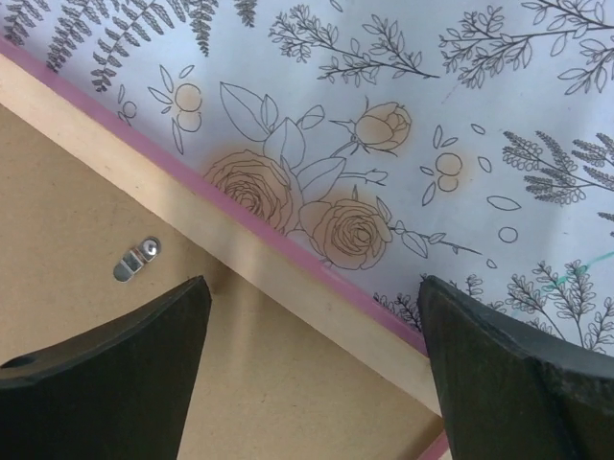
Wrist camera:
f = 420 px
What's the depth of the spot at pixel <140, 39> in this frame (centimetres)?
About 15.4 centimetres

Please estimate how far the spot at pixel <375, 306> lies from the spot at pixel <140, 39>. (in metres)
About 0.132 metres

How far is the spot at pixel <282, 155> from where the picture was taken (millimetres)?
About 152 millimetres

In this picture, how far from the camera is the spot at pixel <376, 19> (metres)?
About 0.138 metres

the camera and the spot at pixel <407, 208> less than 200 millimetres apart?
Yes

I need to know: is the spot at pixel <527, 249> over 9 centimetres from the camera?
Yes

